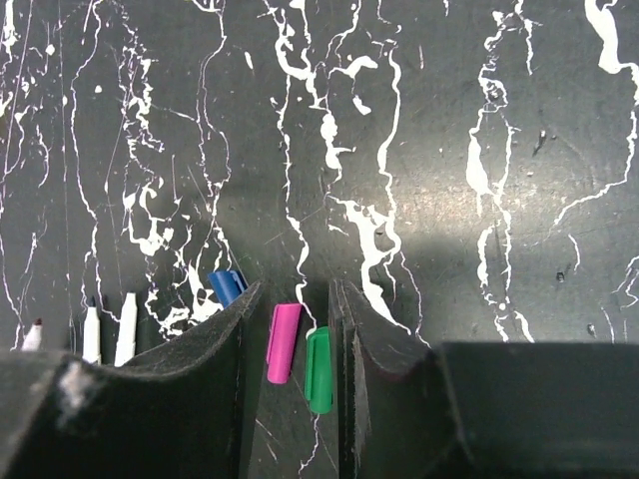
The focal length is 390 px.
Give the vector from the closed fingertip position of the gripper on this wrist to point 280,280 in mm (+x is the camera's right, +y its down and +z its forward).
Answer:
(-13, 3, 59)

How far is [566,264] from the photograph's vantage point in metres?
0.172

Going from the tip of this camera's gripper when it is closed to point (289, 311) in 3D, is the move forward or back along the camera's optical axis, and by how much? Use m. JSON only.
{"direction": "forward", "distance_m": 0.047}

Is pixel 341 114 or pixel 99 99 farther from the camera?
pixel 99 99

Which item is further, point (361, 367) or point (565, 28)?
point (565, 28)

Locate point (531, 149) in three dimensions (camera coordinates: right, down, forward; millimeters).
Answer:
(96, -42, 176)

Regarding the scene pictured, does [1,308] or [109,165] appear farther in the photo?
[1,308]

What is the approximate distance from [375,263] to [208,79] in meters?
0.139

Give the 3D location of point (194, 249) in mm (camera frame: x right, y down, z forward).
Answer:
(-71, 4, 222)

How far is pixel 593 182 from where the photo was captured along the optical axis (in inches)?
6.67

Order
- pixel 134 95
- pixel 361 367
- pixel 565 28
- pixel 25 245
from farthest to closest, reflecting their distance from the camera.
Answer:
pixel 25 245 > pixel 134 95 > pixel 565 28 > pixel 361 367

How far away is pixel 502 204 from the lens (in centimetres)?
17.9

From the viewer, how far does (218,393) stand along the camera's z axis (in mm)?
65

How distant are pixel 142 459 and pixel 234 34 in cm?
22.3

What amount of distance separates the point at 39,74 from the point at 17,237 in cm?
10.8

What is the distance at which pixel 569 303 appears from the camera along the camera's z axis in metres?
0.172

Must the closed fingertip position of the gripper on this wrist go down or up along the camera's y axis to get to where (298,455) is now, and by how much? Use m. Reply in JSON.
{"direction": "down", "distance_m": 0.095}

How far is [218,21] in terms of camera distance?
8.61 inches

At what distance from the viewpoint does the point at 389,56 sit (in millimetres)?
193

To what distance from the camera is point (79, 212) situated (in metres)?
0.244

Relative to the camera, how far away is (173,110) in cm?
22.6

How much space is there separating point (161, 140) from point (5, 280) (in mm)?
150

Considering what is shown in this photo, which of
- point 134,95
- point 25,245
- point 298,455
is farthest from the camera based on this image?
point 25,245

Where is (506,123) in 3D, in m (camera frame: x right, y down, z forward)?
(0.086, -0.055, 0.179)

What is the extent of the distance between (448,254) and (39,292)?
254 mm

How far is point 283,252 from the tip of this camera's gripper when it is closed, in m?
0.061

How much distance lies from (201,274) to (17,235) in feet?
0.463
